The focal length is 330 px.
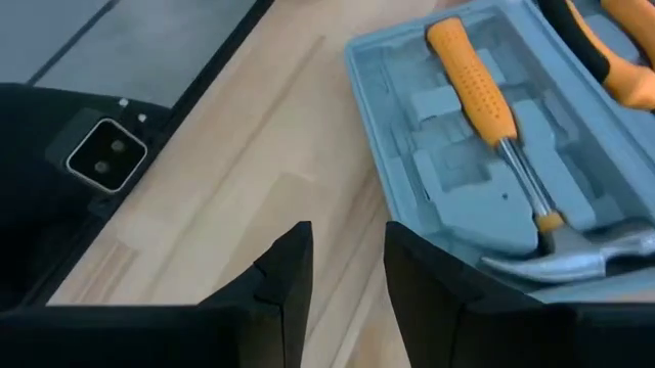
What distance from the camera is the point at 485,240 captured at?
0.170 meters

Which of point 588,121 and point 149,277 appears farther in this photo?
point 149,277

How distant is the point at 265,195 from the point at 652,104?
231mm

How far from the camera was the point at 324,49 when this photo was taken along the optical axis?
0.928 ft

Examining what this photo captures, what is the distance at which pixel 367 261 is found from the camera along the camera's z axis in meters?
0.194

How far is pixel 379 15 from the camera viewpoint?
289 millimetres

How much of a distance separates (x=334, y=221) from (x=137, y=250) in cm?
13.9

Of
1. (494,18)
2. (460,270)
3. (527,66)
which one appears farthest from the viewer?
(494,18)

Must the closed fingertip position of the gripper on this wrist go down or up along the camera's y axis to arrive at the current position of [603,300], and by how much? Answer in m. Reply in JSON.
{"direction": "down", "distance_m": 0.033}

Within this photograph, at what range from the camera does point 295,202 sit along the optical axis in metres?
0.221

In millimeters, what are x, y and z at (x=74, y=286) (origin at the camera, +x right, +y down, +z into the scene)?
(-173, 72, 227)

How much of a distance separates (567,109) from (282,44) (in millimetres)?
223

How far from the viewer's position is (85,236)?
0.243 meters

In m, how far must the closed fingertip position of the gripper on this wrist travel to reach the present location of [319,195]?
0.112

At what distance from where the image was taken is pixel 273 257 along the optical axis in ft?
0.257

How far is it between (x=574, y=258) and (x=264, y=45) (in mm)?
278

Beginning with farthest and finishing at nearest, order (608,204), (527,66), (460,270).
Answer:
(527,66) → (608,204) → (460,270)

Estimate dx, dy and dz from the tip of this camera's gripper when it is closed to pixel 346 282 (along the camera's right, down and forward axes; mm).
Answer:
(1, 39, 82)

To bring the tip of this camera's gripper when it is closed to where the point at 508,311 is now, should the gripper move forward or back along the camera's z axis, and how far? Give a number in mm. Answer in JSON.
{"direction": "back", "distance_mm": 62}

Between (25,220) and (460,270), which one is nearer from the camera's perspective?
(460,270)

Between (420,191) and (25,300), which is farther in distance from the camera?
(25,300)

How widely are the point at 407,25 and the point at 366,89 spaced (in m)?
0.059

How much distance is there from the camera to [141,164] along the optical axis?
0.255 meters

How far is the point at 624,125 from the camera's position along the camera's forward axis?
179 millimetres

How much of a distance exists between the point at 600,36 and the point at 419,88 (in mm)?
119

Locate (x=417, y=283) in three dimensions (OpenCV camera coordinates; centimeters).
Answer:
(2.1, 2.4, 7.8)

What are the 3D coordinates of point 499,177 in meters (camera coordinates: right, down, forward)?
(0.097, -0.002, 0.185)
